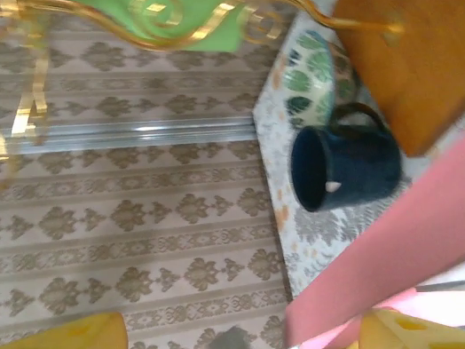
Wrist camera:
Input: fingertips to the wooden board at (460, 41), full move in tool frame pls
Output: 16.2 cm to the right, 6.8 cm up, 20.4 cm forward
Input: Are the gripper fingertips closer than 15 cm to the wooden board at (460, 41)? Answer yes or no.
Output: no
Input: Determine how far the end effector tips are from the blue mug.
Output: 25.5 cm
